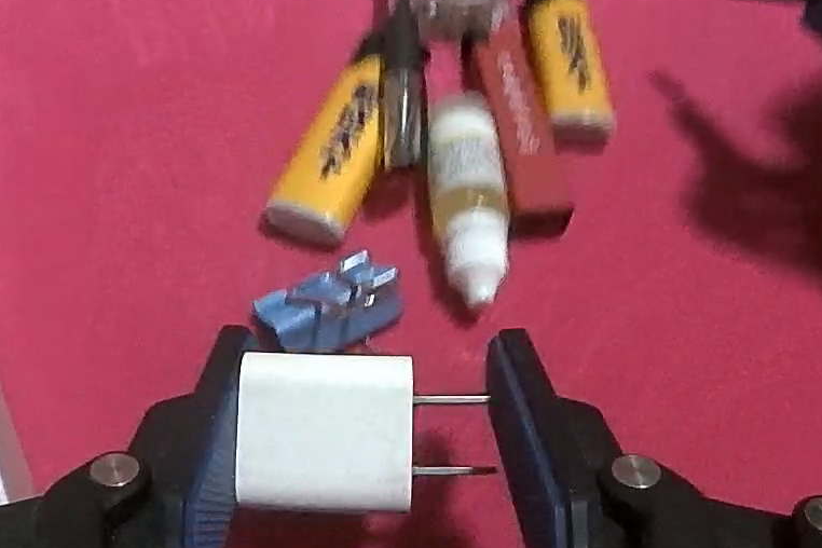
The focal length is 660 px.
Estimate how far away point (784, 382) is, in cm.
15.2
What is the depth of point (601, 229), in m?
0.185
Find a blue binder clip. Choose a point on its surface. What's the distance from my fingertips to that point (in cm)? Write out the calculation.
Where the fingertips would meet: pixel (366, 362), depth ~ 13.1 cm
Blue binder clip: pixel (327, 313), depth ~ 15.0 cm
Forward = object depth - fingertip depth = 15.0 - 13.1 = 1.9 cm
Right of the fingertips ~ -0.9 cm
Down from the fingertips ~ -0.7 cm
Total distance = sqrt(forward**2 + right**2 + down**2) = sqrt(1.9**2 + (-0.9)**2 + (-0.7)**2) = 2.2 cm
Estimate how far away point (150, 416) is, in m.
0.089
